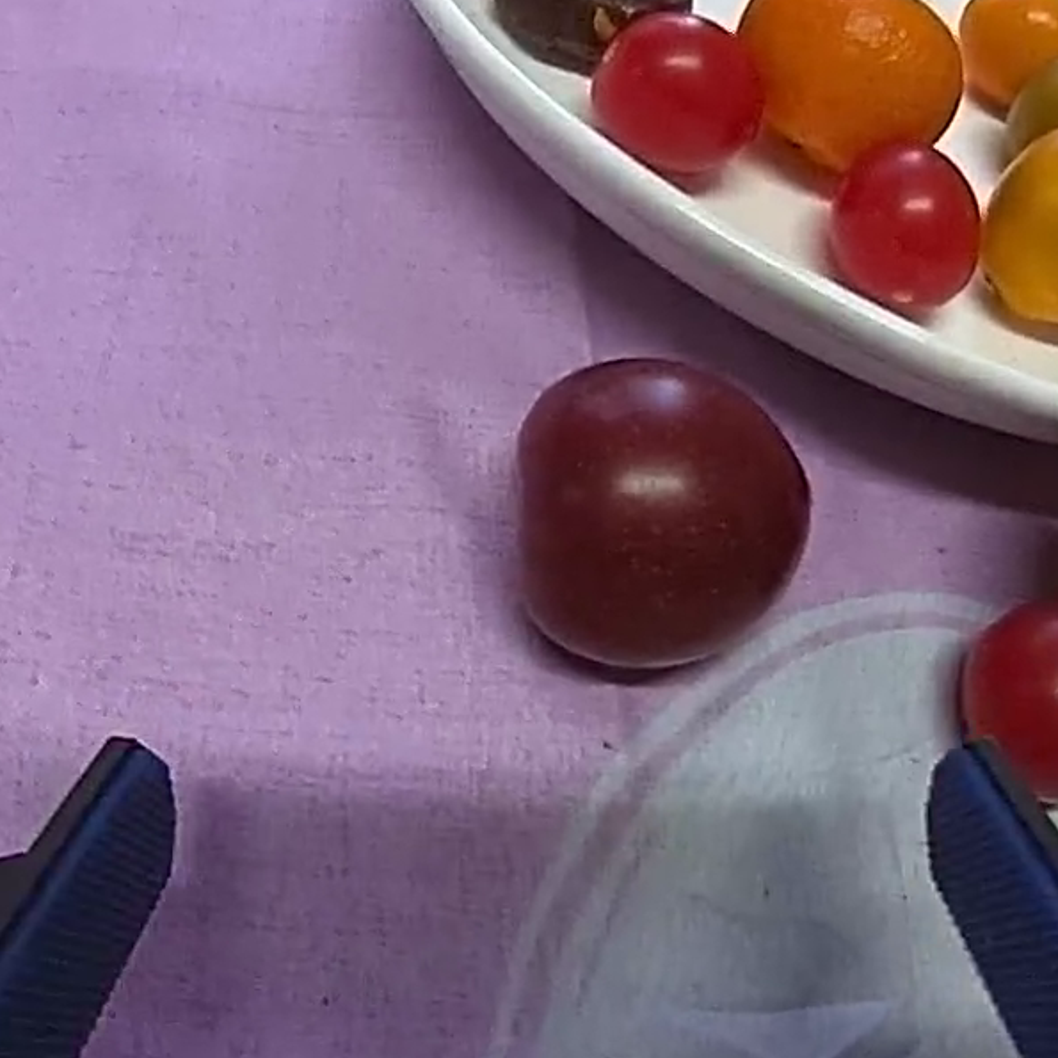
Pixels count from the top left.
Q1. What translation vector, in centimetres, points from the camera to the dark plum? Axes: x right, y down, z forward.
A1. (1.3, 0.5, 13.1)

